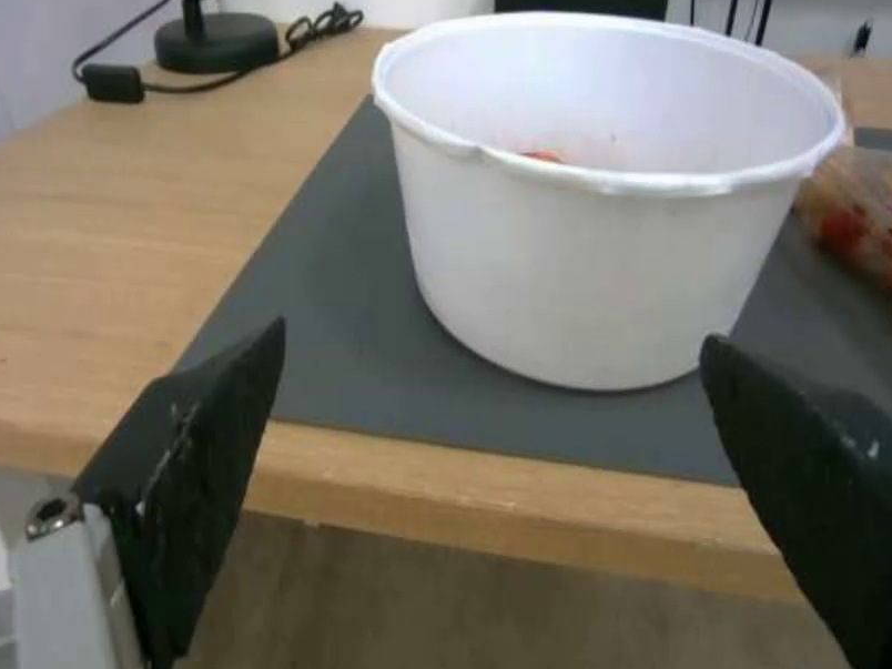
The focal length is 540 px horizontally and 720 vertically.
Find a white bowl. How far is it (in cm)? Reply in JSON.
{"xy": [605, 189], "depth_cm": 19.1}
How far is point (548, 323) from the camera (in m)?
0.24
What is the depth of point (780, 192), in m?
0.21
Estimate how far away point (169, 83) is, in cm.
59.1
